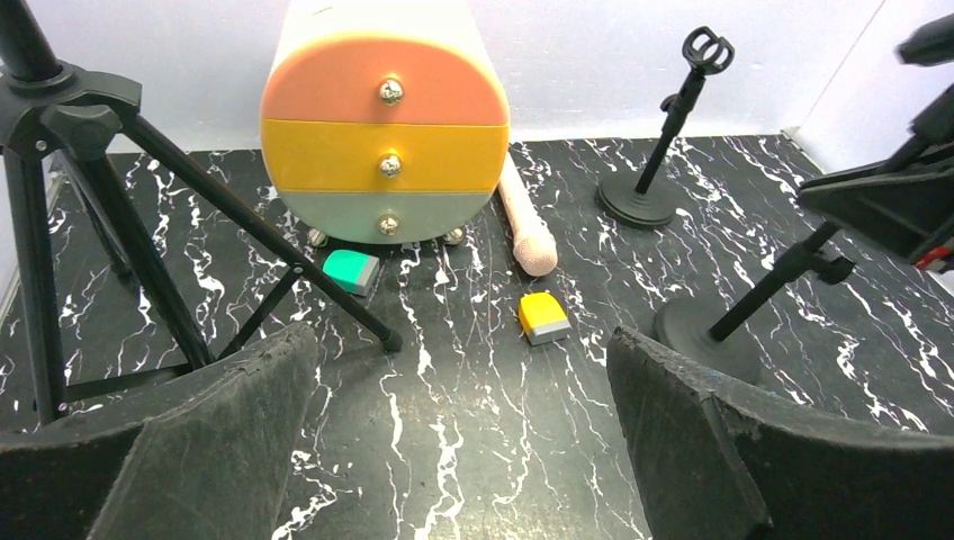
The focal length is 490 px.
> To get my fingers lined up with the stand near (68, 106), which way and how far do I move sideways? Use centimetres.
left: 17.3 cm
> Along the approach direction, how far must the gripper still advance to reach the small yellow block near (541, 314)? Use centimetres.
21.2 cm
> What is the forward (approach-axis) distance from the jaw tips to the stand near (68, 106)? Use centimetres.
11.0 cm
